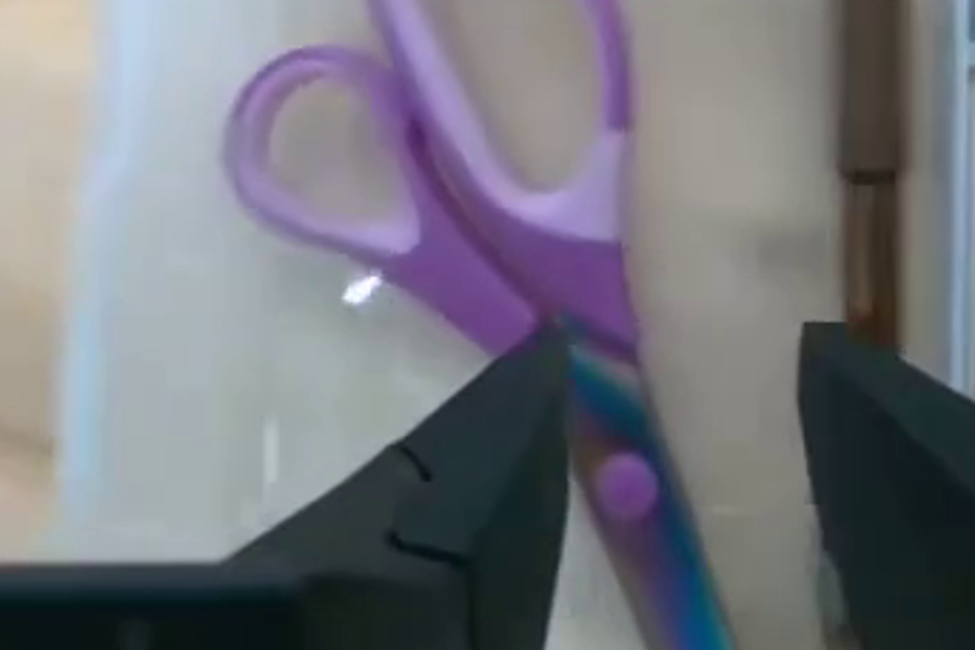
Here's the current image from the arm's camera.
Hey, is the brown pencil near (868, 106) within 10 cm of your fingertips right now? yes
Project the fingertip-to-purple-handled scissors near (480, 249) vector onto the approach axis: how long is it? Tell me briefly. The purple-handled scissors near (480, 249): 5.9 cm.
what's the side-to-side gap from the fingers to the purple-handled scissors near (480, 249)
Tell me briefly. 3.5 cm left, approximately.
